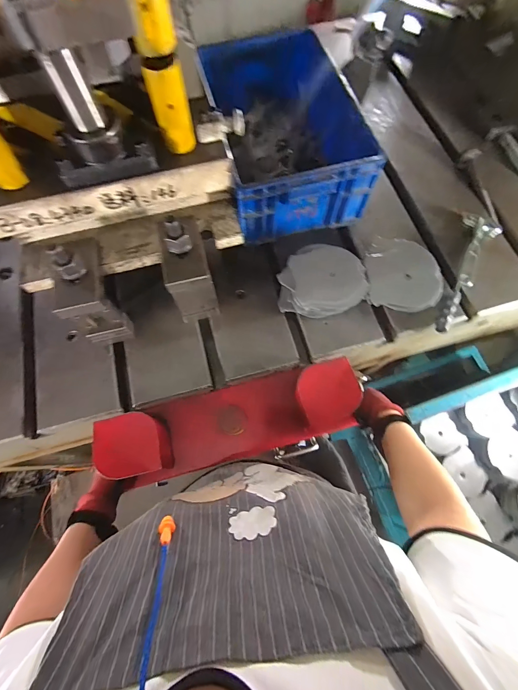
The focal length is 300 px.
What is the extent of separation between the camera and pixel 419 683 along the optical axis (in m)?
0.159

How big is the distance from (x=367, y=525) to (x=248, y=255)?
622 mm

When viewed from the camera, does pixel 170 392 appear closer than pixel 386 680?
No

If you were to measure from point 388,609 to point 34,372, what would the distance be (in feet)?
2.575

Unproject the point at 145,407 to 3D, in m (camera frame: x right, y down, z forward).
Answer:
(-0.243, 0.135, 0.623)

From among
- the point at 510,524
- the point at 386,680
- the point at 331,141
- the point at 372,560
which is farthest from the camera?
the point at 510,524

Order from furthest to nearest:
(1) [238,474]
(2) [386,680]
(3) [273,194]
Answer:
(3) [273,194] → (1) [238,474] → (2) [386,680]

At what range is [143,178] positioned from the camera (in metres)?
0.526

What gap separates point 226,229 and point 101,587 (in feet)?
1.942

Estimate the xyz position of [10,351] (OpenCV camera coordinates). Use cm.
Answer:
(-58.5, 1.6, 68.5)

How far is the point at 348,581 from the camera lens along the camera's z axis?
21.1 centimetres

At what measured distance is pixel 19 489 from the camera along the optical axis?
58.90 inches

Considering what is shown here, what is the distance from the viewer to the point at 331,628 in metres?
0.186

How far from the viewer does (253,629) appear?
0.189m

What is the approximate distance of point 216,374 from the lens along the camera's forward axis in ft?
2.157

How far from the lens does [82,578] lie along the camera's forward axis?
230 mm

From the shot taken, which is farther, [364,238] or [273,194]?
[364,238]

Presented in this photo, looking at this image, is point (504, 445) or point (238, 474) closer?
point (238, 474)

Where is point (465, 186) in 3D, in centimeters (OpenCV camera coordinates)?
(55.6, -42.7, 82.4)

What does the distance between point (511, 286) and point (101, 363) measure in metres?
1.010

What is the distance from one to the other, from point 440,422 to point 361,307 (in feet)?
2.048

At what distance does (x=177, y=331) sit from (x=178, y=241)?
215 mm

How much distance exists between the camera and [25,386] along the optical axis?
26.18 inches
